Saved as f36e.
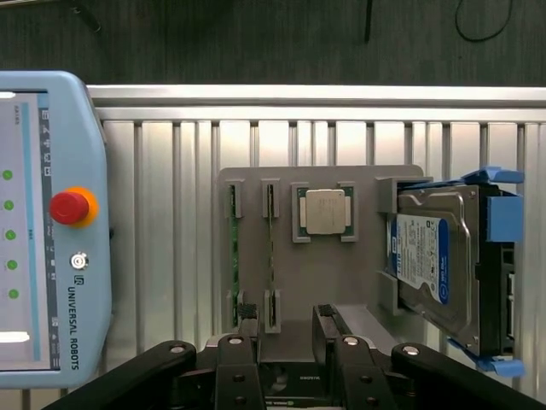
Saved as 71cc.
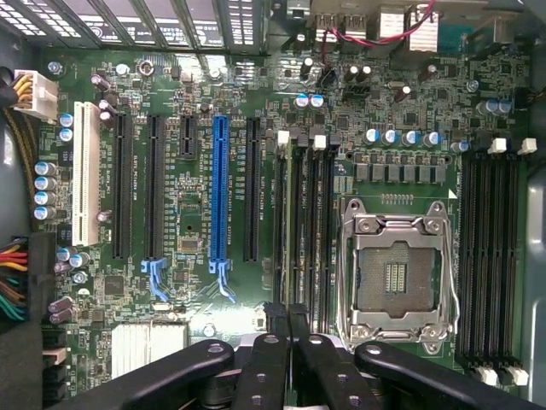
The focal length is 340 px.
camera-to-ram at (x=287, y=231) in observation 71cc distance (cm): 21.9
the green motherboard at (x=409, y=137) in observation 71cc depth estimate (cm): 21.6
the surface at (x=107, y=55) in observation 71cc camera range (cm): 21.4
